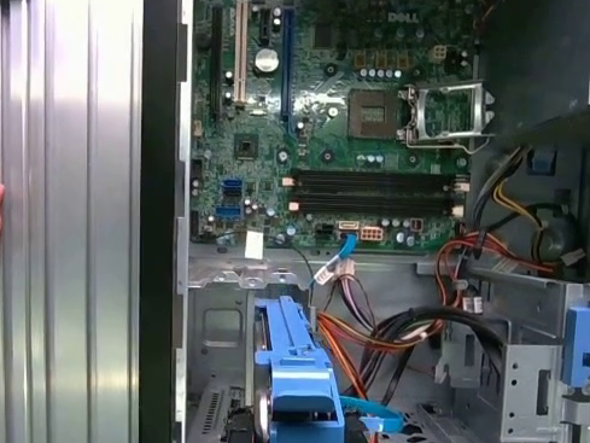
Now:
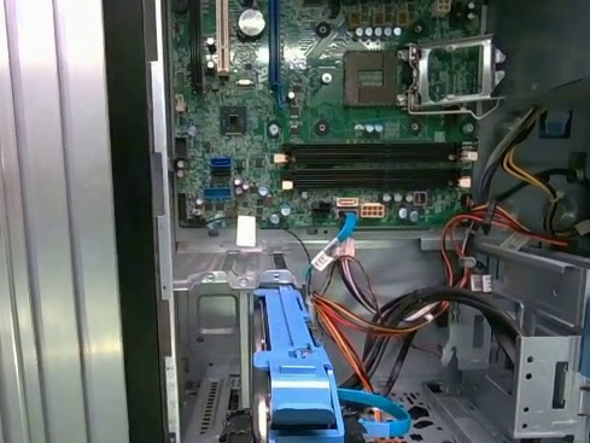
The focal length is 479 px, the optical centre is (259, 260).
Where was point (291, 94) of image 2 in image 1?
[300, 125]
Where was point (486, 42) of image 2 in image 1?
[478, 86]
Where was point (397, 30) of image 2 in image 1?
[398, 73]
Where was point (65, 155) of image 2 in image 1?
[89, 172]
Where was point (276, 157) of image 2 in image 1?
[284, 181]
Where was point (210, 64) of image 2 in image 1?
[227, 95]
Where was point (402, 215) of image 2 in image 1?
[399, 239]
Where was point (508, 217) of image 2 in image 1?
[498, 244]
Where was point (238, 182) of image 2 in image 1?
[248, 203]
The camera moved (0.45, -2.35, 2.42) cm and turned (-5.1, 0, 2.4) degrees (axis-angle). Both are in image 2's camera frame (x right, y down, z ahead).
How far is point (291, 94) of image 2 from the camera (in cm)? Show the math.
Same point in image 1: (300, 125)
Lens distortion: small
Without the rotation = (300, 125) rotated by (5.1, 0, -2.4) degrees = (294, 76)
Disparity in y = 76 - 94 = -18 px
Pixels from centre = 76 - 260 = -184 px
Depth = (focal length × move down - pixels from centre × move ahead) / disparity = (479 × (-2.35) - (-184) × 2.42) / (-18) = (-1125.65 - (-445.28)) / (-18) = -680.37 / (-18) = 37.8 cm
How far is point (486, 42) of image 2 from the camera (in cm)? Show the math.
Same point in image 1: (478, 86)
Lens distortion: small
Without the rotation = (478, 86) rotated by (5.1, 0, -2.4) degrees = (478, 26)
Disparity in y = 26 - 42 = -16 px
Pixels from centre = 26 - 260 = -234 px
Depth = (focal length × move down - pixels from centre × move ahead) / disparity = (479 × (-2.35) - (-234) × 2.42) / (-16) = (-1125.65 - (-566.28)) / (-16) = -559.37 / (-16) = 35.0 cm
